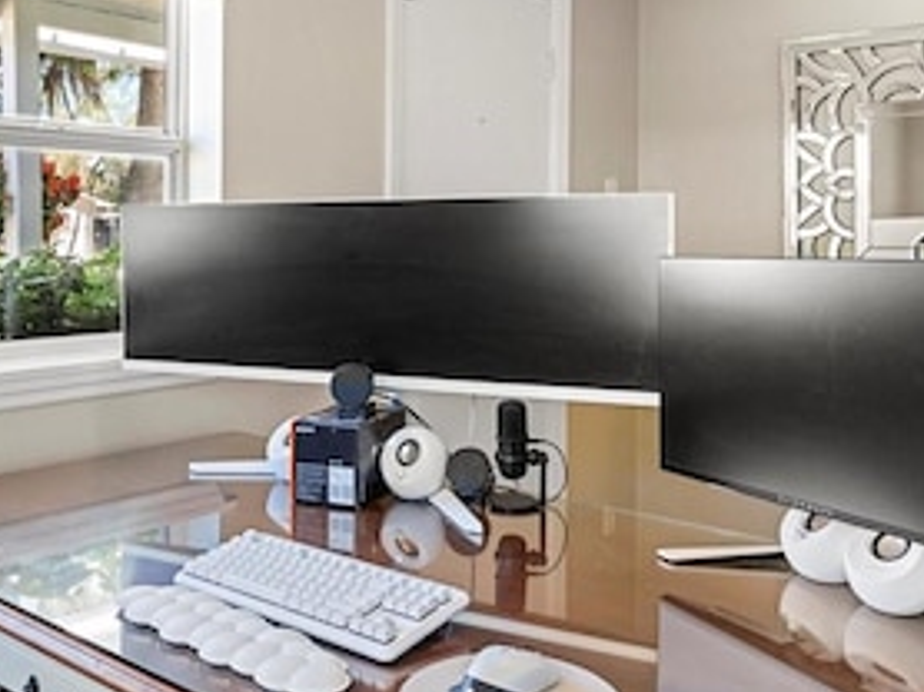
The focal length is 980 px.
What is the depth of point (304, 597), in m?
1.235
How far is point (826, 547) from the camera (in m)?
1.340
